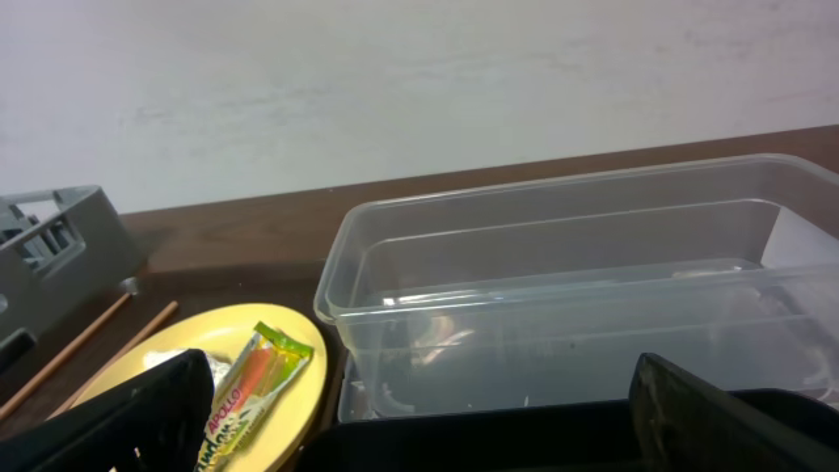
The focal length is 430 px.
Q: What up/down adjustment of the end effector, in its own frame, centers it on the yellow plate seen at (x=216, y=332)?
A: down 15.8 centimetres
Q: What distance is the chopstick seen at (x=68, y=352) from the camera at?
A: 38.2 centimetres
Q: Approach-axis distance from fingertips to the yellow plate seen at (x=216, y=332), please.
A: 22.5 centimetres
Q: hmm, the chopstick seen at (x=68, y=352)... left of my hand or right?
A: left
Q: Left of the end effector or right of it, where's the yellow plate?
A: left
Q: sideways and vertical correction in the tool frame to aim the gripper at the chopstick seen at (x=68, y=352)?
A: left 31.7 centimetres / down 18.5 centimetres
